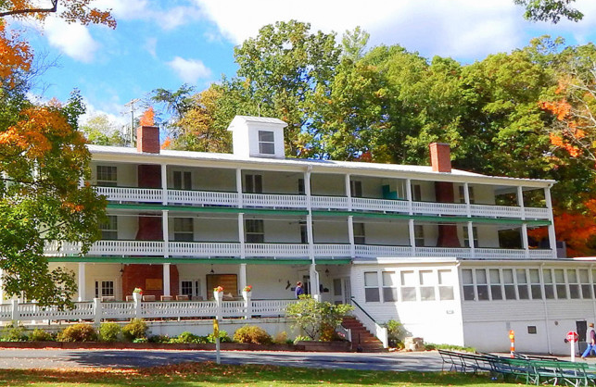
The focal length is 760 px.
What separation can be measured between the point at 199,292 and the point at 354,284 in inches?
303

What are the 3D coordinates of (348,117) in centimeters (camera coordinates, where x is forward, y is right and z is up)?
(5187, 341, 522)

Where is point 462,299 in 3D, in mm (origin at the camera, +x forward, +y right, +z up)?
(33850, 7293, -4691)

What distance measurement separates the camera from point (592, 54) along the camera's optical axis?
48.0 metres

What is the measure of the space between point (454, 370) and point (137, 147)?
1980cm

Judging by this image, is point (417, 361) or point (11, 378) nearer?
point (11, 378)

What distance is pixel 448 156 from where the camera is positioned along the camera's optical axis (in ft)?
145

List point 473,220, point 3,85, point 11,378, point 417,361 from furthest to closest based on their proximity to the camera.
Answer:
point 473,220 → point 417,361 → point 3,85 → point 11,378

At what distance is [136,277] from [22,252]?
695 inches

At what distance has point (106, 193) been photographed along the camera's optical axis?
112ft

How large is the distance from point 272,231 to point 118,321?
477 inches

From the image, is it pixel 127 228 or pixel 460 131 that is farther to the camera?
pixel 460 131

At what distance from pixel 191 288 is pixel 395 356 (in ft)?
41.3

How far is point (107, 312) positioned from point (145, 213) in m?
7.06

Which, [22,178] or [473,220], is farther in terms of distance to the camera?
[473,220]

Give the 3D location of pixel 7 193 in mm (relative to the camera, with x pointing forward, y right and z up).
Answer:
(20011, -7711, 12)

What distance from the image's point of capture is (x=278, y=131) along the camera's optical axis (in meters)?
41.7

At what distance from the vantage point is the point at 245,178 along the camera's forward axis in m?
40.1

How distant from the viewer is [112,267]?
117 ft

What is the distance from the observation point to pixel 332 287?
40.0 m

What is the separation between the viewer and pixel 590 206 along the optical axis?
4888 cm

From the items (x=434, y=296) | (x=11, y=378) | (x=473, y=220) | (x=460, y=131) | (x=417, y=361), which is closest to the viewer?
(x=11, y=378)

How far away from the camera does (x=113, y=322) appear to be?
94.6 ft
